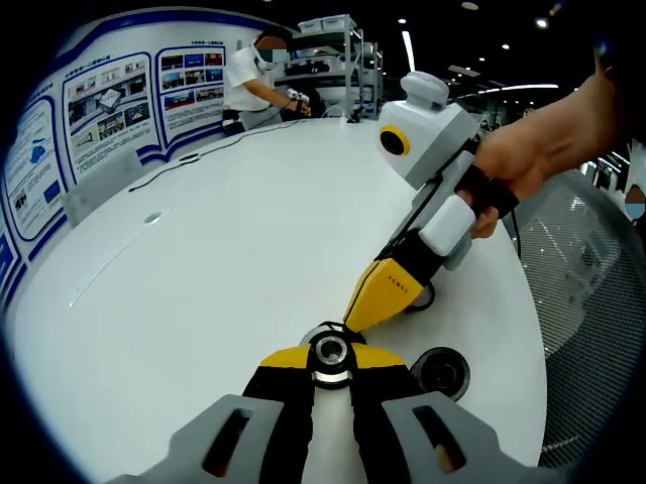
Give the depth of the spot at pixel <240, 217> relative to the camera. Tell me briefly. Answer: About 28.5 cm.
Need the farther of the spot at pixel <331, 237> and the spot at pixel <353, 278> from the camera. Tell me briefly. Answer: the spot at pixel <331, 237>
camera distance: the spot at pixel <295, 239> less than the spot at pixel <419, 298>? Answer yes or no. Answer: No.
Who's closer to the camera, the spot at pixel <323, 124> or the spot at pixel <363, 195>? Tell me briefly. Answer: The spot at pixel <363, 195> is closest.
